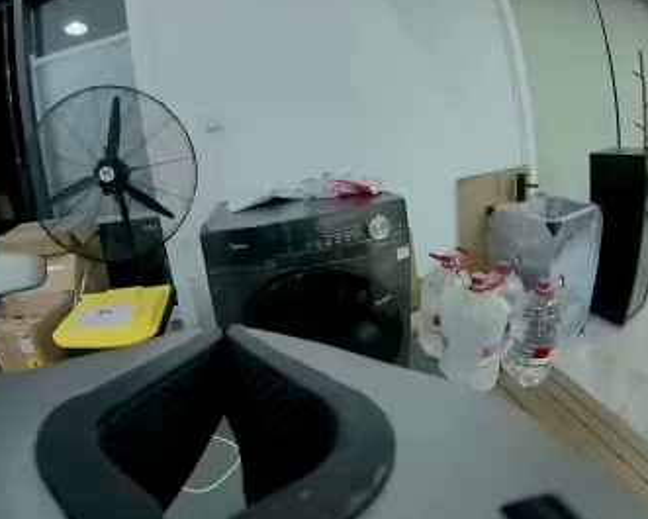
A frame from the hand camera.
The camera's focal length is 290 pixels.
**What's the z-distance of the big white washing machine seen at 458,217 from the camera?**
No big white washing machine in this image.

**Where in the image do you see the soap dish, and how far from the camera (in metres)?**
Soap dish not found.

**How far back from the lens is the spot at pixel 314,110?**
~1.427 metres.

